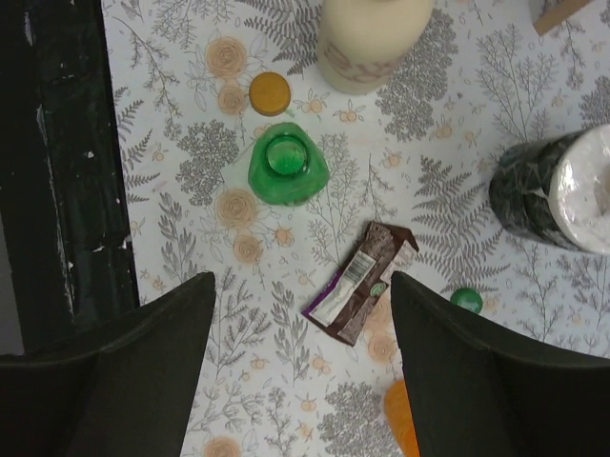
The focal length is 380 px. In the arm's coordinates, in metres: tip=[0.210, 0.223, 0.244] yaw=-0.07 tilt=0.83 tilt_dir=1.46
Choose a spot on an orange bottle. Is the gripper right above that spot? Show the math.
Orange bottle: pixel (398, 416)
Where the gripper would land: (296, 242)
Gap right in the image ≈ 0.092 m
Gap up in the image ≈ -0.157 m
Image right, in the arm's axes = (cos(yaw), sin(yaw)) = (cos(-0.07), sin(-0.07)) = (0.998, -0.070)
Image up, in the arm's axes = (-sin(yaw), cos(yaw)) = (0.070, 0.998)
Move = gap right × image right + gap up × image up = 0.092 × (0.998, -0.070) + (-0.157) × (0.070, 0.998) = (0.081, -0.163) m
Target = tip + move = (0.210, 0.223) + (0.081, -0.163) = (0.291, 0.060) m
Distance to move = √(0.081² + (-0.163)²) = 0.182 m
Lined up (within 0.02 m)? 0.182 ≥ 0.02, so no
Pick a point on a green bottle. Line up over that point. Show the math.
Green bottle: pixel (289, 170)
Where the gripper would land: (296, 242)
Gap right in the image ≈ -0.006 m
Gap up in the image ≈ 0.053 m
Image right, in the arm's axes = (cos(yaw), sin(yaw)) = (cos(-0.07), sin(-0.07)) = (0.998, -0.070)
Image up, in the arm's axes = (-sin(yaw), cos(yaw)) = (0.070, 0.998)
Move = gap right × image right + gap up × image up = -0.006 × (0.998, -0.070) + 0.053 × (0.070, 0.998) = (-0.002, 0.053) m
Target = tip + move = (0.210, 0.223) + (-0.002, 0.053) = (0.208, 0.276) m
Distance to move = √((-0.002)² + 0.053²) = 0.053 m
Lined up to begin with (within 0.02 m)? 0.053 ≥ 0.02, so no
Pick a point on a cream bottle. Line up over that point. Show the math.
Cream bottle: pixel (367, 35)
Where the gripper would land: (296, 242)
Gap right in the image ≈ 0.047 m
Gap up in the image ≈ 0.149 m
Image right, in the arm's axes = (cos(yaw), sin(yaw)) = (cos(-0.07), sin(-0.07)) = (0.998, -0.070)
Image up, in the arm's axes = (-sin(yaw), cos(yaw)) = (0.070, 0.998)
Move = gap right × image right + gap up × image up = 0.047 × (0.998, -0.070) + 0.149 × (0.070, 0.998) = (0.057, 0.145) m
Target = tip + move = (0.210, 0.223) + (0.057, 0.145) = (0.267, 0.368) m
Distance to move = √(0.057² + 0.145²) = 0.156 m
Lined up to begin with (within 0.02 m)? 0.156 ≥ 0.02, so no
